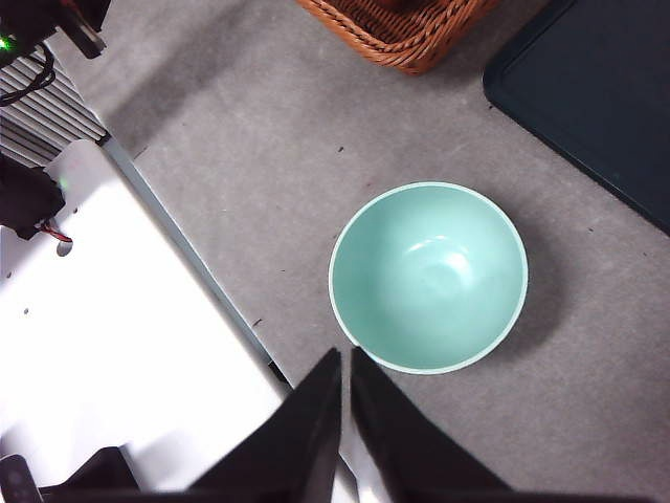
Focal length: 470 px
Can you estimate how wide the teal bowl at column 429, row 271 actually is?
11.1 centimetres.
